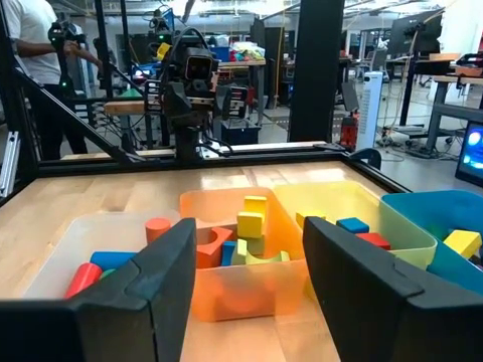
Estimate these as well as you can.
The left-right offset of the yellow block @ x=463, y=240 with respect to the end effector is 10 inches right.
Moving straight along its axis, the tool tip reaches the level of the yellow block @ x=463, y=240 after 8 inches.
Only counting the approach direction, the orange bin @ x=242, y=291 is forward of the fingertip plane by 6 inches.
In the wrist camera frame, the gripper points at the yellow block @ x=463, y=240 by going down.
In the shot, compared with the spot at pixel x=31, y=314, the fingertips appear higher.
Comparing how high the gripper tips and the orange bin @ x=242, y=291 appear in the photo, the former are higher.
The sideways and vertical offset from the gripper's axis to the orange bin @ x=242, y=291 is 1 inch right and 6 inches down.
